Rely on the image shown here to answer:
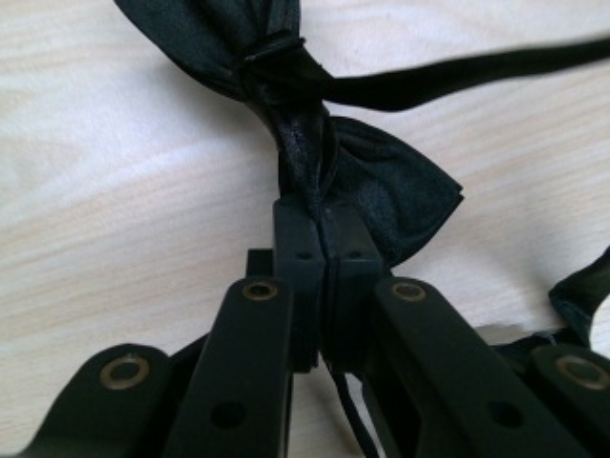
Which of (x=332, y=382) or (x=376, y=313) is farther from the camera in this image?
(x=332, y=382)

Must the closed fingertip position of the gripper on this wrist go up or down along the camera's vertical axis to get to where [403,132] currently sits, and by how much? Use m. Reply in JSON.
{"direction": "up", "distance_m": 0.029}

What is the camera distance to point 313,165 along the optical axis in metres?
0.102

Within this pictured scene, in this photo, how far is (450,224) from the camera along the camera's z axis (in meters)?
0.131

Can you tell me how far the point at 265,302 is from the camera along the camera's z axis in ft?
0.241

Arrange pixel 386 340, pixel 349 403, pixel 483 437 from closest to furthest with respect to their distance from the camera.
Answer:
pixel 483 437
pixel 386 340
pixel 349 403

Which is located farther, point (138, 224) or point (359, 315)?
point (138, 224)

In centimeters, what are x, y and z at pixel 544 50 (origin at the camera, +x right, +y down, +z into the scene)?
(7.7, -5.8, 13.7)

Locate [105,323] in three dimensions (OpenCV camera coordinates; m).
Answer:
(-0.060, 0.028, 0.121)

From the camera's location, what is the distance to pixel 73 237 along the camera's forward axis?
0.399 ft

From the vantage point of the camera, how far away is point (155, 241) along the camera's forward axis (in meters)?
0.124

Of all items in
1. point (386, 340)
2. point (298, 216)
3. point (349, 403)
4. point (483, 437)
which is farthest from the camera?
point (349, 403)

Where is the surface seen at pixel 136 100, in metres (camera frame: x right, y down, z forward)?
(-0.053, -0.040, 0.126)

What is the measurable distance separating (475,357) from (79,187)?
0.382ft

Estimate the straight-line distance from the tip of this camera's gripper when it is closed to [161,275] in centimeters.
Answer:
5.0

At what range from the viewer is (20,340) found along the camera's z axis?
11.8cm

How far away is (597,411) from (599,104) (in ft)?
0.391

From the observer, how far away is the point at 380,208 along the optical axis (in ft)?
0.361

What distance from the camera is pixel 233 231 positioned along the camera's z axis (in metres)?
0.126

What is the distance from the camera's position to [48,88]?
12.4 cm

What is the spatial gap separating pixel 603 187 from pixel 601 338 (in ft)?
0.155

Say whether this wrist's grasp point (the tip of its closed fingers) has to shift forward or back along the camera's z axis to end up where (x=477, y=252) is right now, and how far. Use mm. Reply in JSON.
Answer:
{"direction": "forward", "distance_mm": 19}

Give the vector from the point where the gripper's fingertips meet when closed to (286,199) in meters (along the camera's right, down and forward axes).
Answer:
(-0.009, -0.011, 0.008)

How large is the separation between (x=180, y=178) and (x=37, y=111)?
0.162ft
